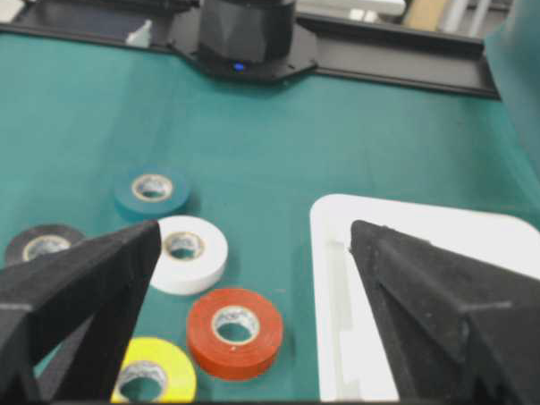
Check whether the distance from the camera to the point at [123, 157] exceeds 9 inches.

yes

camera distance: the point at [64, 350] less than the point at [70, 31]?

yes

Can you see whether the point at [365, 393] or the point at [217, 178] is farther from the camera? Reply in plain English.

In this photo, of the point at [365, 393] and the point at [217, 178], the more distant one is the point at [217, 178].

